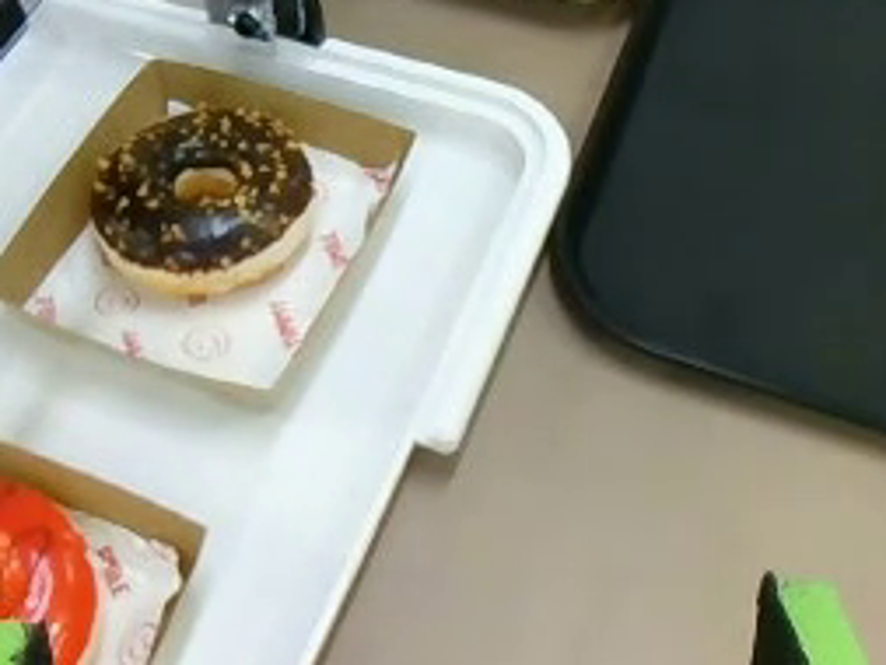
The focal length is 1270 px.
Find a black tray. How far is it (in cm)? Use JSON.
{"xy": [856, 204], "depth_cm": 53.2}
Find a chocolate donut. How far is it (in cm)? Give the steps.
Position in the image: (204, 204)
Endpoints: (100, 237), (309, 167)
Apparent size = sqrt((309 - 100)**2 + (237 - 167)**2) = 220 px
True size ~ 9.2 cm
Depth = focal length * true size / apparent size = 1270 * 9.2 / 220 = 53.1 cm
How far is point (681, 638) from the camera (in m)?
0.42
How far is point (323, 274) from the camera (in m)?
0.52
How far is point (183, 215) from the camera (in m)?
0.51
